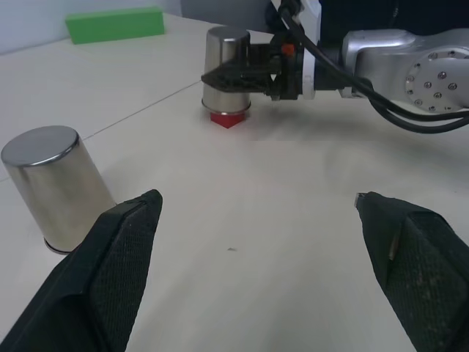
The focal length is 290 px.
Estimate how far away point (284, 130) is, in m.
0.344
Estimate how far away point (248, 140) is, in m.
0.330
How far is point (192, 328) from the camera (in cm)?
17.3
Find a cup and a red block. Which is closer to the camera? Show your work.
Cup: pixel (222, 51), depth ~ 29.1 cm
Red block: pixel (229, 118), depth ~ 34.5 cm
Comparison: 29.1 < 34.5
Closer: cup
